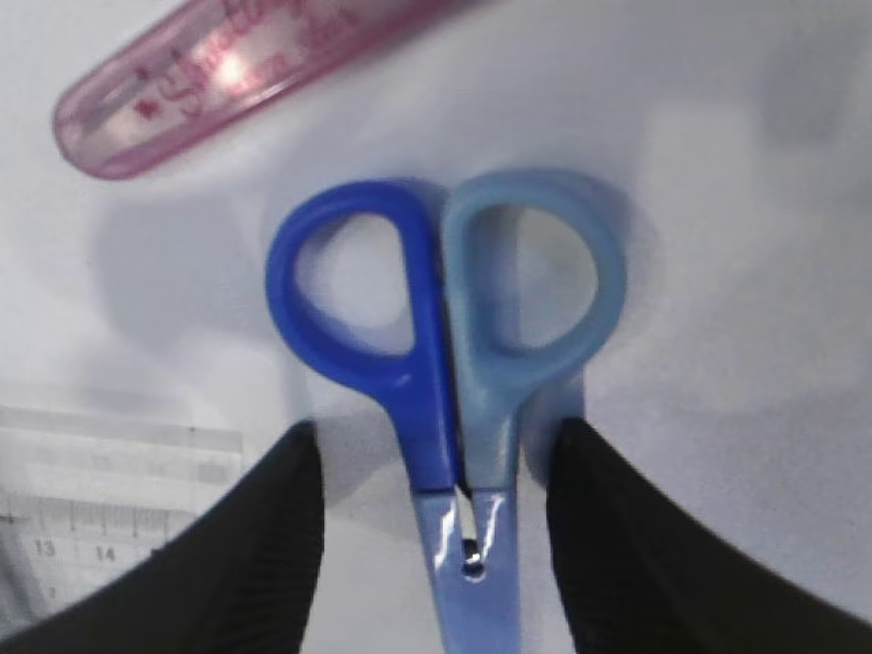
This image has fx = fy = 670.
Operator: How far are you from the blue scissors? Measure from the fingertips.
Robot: 0.8 centimetres
